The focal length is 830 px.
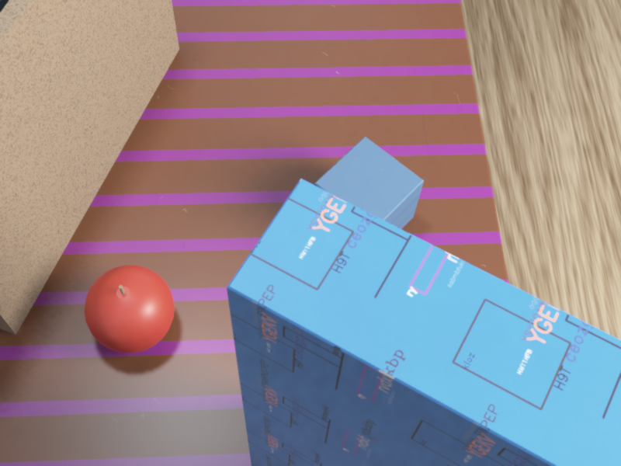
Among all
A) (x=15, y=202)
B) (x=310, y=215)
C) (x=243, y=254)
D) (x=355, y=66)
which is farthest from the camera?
(x=355, y=66)

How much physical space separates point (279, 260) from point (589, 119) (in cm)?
136.0

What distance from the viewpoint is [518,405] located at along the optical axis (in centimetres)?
29.3

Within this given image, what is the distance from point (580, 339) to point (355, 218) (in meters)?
0.10

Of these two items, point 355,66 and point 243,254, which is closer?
point 243,254

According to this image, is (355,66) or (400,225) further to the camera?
(355,66)

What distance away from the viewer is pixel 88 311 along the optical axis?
592mm

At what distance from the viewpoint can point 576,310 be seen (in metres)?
1.37

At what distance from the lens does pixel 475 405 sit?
0.962 ft

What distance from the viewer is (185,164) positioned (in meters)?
0.71

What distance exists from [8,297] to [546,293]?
0.99 meters

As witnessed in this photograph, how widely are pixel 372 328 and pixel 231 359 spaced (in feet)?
1.11

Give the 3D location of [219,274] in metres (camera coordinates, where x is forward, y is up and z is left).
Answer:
(0.661, -0.033, 0.073)

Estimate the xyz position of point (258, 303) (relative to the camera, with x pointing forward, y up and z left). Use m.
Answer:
(0.309, -0.026, 0.020)

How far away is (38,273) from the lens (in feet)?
2.08

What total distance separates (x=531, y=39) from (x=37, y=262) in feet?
4.14

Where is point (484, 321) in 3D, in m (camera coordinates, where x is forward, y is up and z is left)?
(0.308, -0.033, -0.065)

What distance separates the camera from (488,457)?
0.31m

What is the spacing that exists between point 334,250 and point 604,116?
1.37 metres

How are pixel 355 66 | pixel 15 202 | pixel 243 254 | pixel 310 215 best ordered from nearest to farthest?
pixel 310 215 → pixel 15 202 → pixel 243 254 → pixel 355 66

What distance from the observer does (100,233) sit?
675 mm

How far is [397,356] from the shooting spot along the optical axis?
30.1 cm
